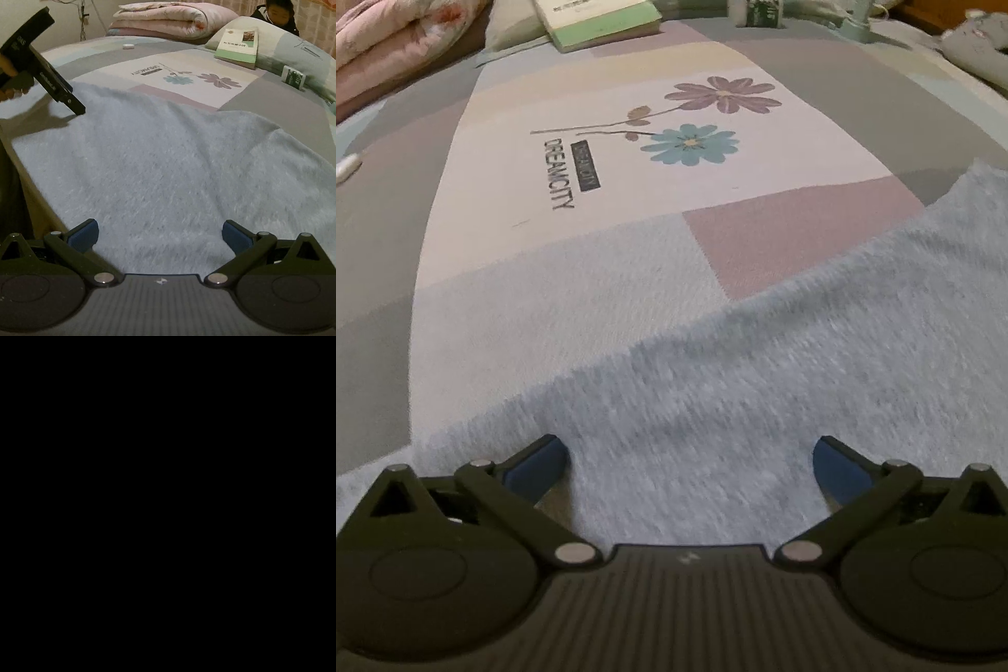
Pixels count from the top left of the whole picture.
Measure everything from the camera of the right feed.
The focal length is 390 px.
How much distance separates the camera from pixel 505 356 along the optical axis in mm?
179

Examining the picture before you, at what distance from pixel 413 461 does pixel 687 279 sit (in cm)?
16.0

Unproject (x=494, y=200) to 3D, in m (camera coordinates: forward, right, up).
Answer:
(0.248, -0.129, 0.098)

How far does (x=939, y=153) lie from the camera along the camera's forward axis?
0.267 meters

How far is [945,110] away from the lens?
0.326 metres

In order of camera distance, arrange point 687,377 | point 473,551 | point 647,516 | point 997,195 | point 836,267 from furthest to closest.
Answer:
point 997,195 → point 836,267 → point 687,377 → point 647,516 → point 473,551

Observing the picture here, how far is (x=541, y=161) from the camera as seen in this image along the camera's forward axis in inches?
10.71

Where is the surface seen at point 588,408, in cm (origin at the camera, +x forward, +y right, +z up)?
(15.1, -3.4, -2.9)

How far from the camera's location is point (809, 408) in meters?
0.149

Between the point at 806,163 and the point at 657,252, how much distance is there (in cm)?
14.0

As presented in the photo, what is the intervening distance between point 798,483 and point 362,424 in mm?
225

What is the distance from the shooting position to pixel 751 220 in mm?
220

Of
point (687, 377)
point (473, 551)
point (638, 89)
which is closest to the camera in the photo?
point (473, 551)

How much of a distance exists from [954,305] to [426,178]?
41.9cm

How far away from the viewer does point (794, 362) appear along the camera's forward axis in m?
0.160

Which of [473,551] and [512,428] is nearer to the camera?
[473,551]

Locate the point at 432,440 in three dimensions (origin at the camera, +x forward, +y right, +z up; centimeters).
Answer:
(13.9, -10.4, -4.4)

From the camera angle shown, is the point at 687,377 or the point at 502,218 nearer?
the point at 687,377

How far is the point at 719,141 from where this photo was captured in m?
0.272

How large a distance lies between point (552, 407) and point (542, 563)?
97 mm

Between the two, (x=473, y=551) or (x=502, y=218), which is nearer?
(x=473, y=551)

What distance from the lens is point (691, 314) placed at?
18.5 cm

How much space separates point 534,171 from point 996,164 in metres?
0.444
